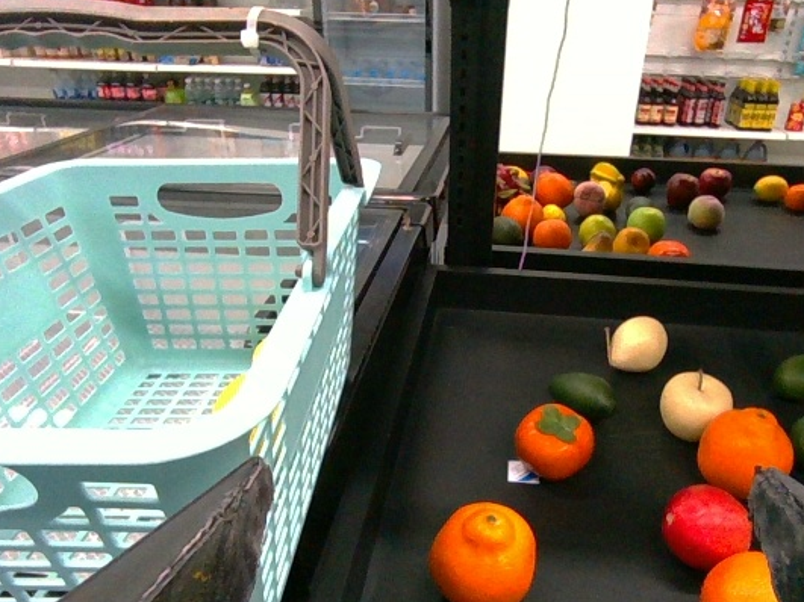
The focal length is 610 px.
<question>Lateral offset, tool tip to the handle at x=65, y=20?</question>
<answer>left by 7.7 in</answer>
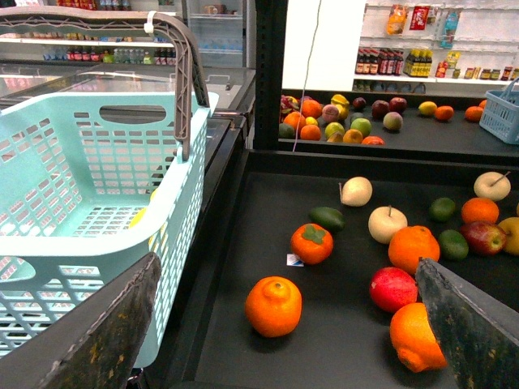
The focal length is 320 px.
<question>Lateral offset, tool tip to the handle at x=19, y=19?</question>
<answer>left by 8.9 in</answer>
